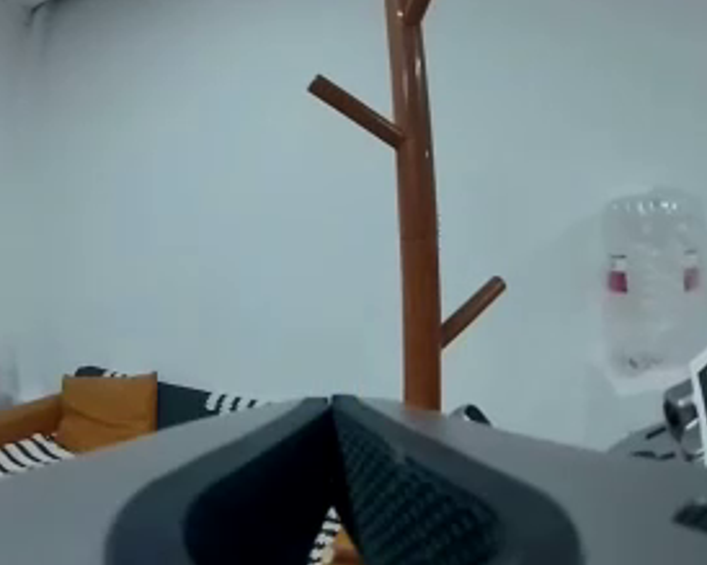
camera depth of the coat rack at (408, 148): 30.9 cm
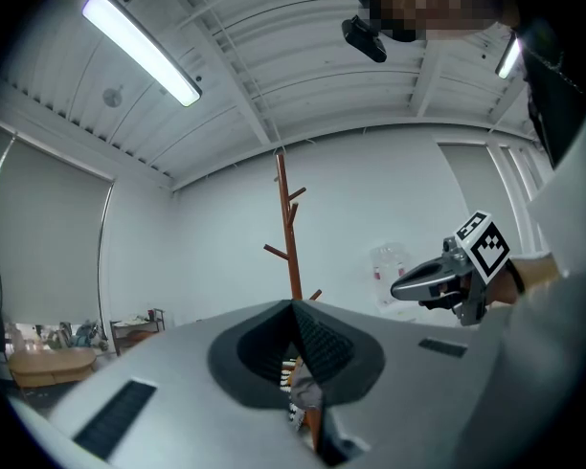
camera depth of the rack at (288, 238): 48.5 cm
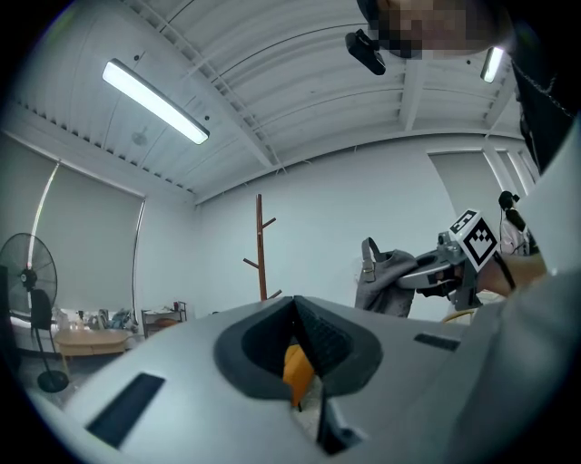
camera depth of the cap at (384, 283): 20.2 cm
